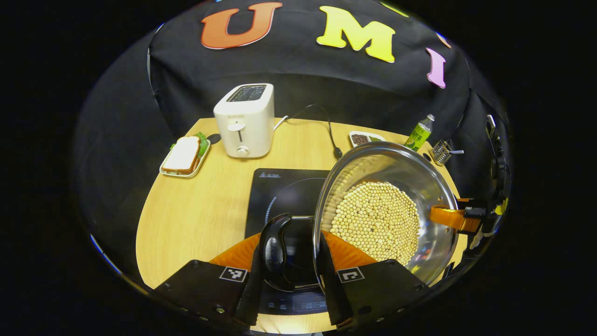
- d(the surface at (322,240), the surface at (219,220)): 0.232 metres.
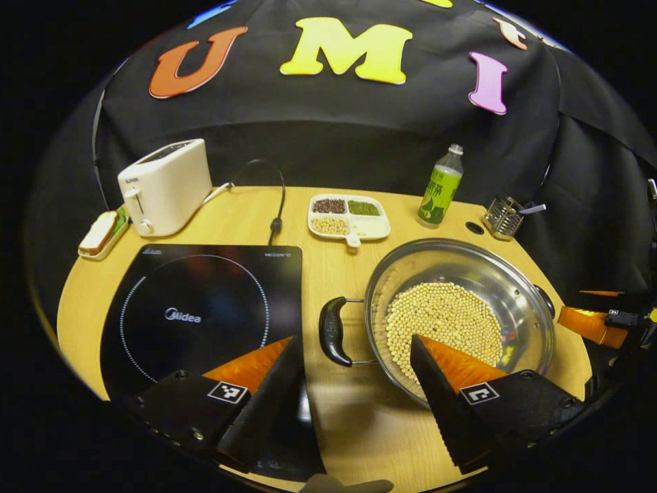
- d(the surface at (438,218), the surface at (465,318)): 0.257 metres.
